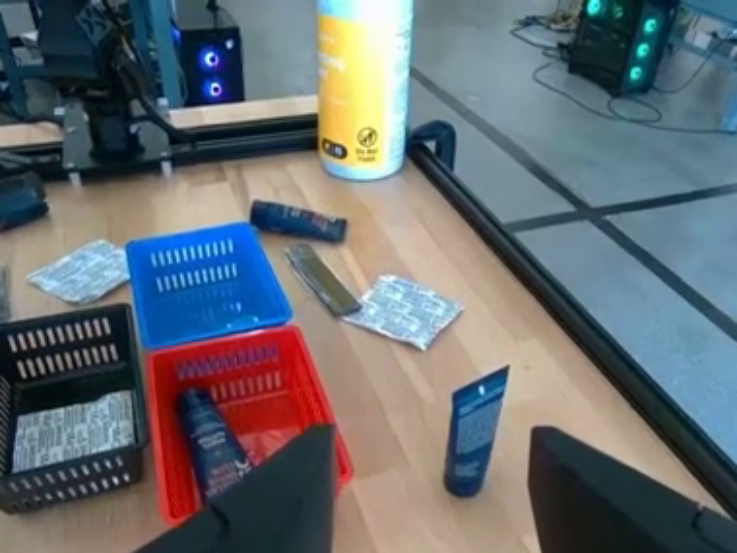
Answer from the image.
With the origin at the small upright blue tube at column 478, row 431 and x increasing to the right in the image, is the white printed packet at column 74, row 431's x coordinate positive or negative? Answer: negative
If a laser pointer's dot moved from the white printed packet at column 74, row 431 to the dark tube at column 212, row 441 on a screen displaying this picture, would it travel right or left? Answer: right
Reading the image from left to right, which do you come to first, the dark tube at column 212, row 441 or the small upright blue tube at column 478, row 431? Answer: the dark tube
